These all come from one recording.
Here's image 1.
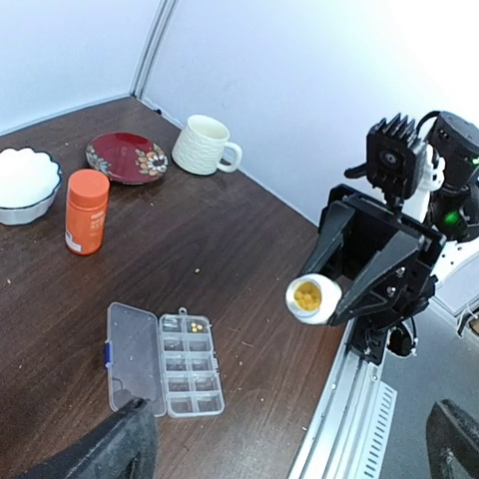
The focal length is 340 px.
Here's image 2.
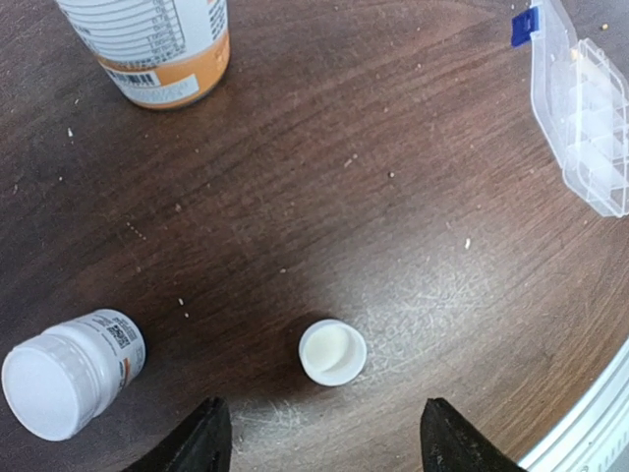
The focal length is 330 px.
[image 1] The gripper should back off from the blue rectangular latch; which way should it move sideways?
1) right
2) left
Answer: 1
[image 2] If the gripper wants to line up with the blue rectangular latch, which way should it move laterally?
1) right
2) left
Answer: 1
